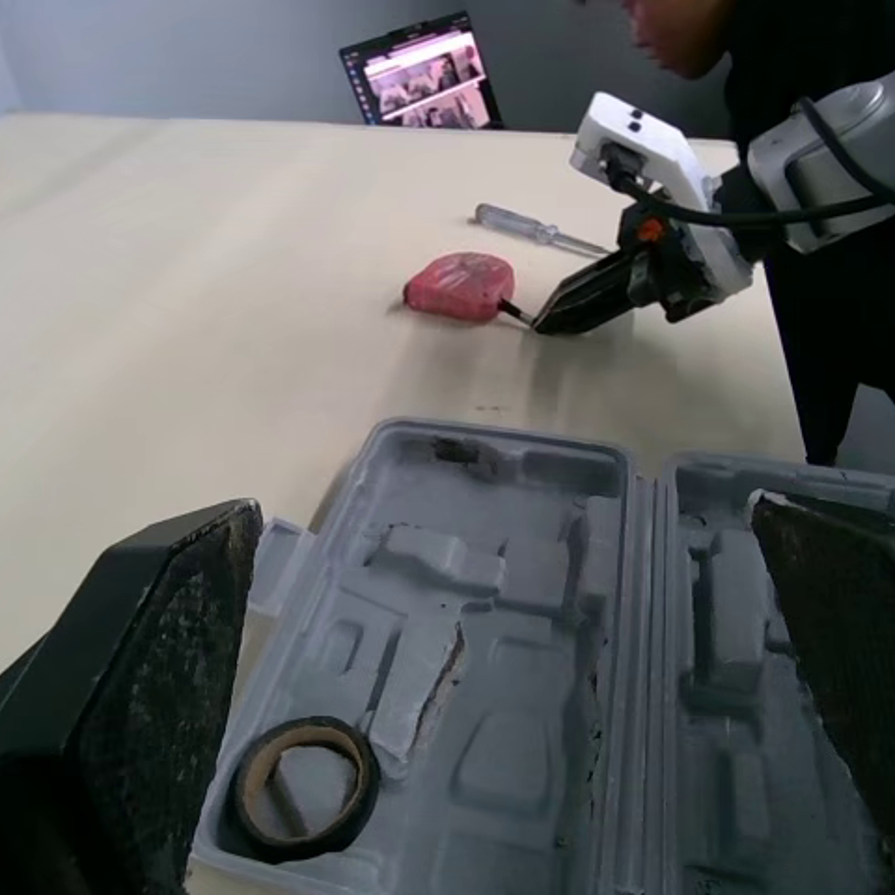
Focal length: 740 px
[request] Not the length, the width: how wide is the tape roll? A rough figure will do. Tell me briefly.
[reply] roughly 43 millimeters
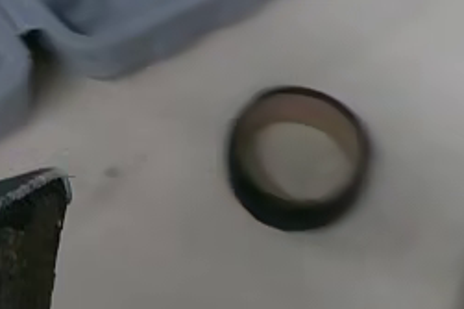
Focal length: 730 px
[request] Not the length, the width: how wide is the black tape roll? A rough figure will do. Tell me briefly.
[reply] roughly 41 millimeters
